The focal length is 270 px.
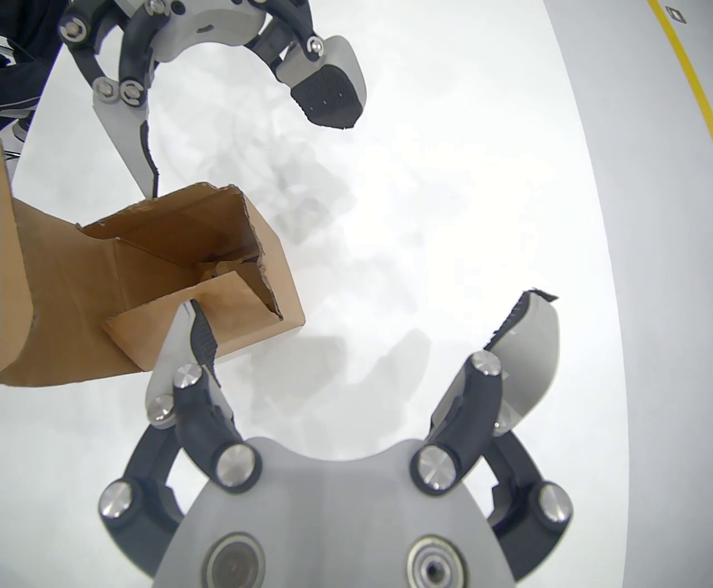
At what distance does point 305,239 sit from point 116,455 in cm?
23.2

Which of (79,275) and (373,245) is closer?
(79,275)

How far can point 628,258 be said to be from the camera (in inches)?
8.70

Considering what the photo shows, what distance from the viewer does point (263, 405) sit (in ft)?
0.696

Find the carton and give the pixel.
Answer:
[278, 268]

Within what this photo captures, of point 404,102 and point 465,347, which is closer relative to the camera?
point 465,347

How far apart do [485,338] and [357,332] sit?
104 millimetres

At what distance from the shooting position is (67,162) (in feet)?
0.838

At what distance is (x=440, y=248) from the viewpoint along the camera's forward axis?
0.229m

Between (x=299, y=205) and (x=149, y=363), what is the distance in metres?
0.163

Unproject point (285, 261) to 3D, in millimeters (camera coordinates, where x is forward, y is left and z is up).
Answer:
(224, 49, 19)

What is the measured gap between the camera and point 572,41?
10.27 inches

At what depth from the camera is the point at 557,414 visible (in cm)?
20.3

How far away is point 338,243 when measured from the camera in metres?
0.232

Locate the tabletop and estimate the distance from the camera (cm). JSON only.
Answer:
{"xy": [445, 221], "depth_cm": 23.2}

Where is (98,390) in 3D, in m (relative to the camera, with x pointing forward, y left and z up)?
(0.217, 0.204, -0.088)

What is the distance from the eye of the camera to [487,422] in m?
0.063

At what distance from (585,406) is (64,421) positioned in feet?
1.409

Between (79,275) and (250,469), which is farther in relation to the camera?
(79,275)
